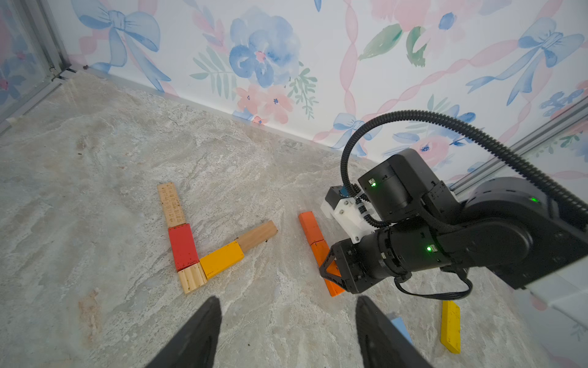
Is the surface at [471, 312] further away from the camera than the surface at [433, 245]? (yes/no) yes
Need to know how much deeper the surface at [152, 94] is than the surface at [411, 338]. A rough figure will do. Roughly 7 cm.
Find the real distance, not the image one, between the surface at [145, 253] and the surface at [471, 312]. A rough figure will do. My estimate is 67 cm.
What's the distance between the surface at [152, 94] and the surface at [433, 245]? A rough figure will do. Estimated: 56 cm.
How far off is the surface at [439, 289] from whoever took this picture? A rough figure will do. 47 cm or so.
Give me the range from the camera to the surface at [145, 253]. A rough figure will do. Close to 29 cm.
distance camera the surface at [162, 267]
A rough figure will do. The depth is 29 cm.
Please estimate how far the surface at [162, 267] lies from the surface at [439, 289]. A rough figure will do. About 57 cm apart.
